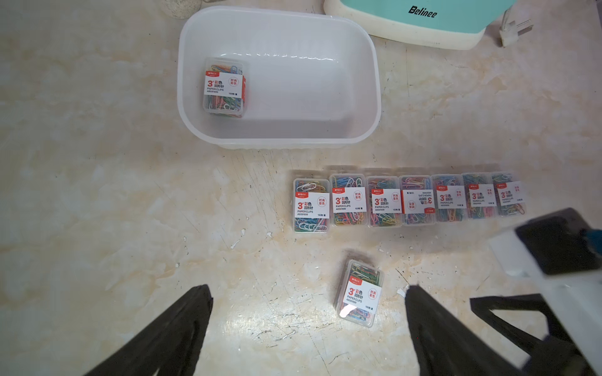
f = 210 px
From the lone paper-clip case near 360,293, is the gripper toward the right or left edge of the image?

Left

Straight-line check: does the storage box near 280,143 lie within 14 cm of the fingertips?

No

Looking at the frame, which way is the lone paper-clip case near 360,293 from the storage box near 280,143, up or down?

Down

